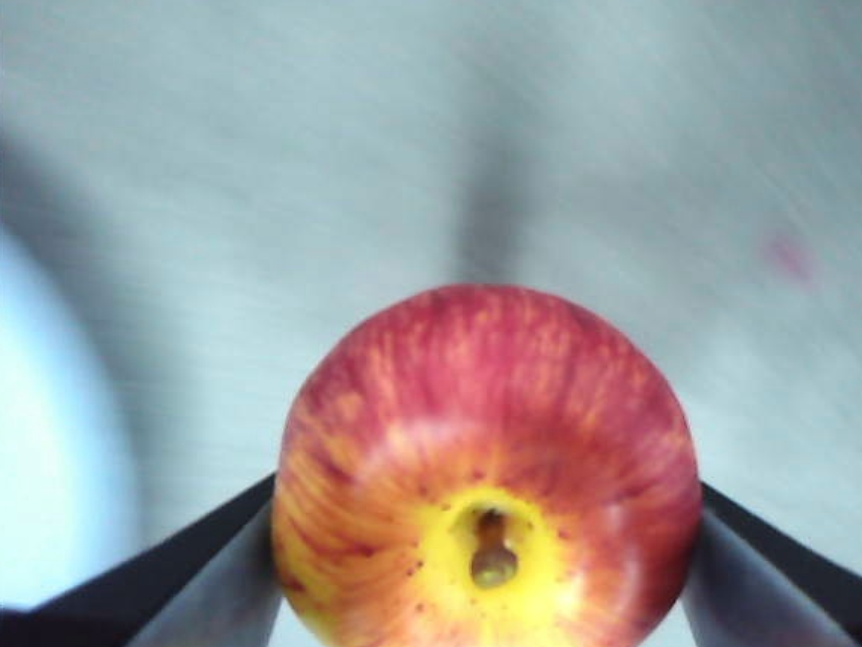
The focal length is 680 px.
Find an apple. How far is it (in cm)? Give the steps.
Position in the image: (490, 495)
Edges: (273, 506), (697, 475)
Size in pixels = √((697 − 273)² + (506 − 475)²) = 425 px
Physical size ≈ 6.3 cm
Distance from the camera = focal length × physical size / size in pixels = 680 × 6.3 / 425 = 10.1 cm
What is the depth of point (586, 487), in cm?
9.3
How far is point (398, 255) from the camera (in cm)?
19.2
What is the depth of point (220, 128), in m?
0.19
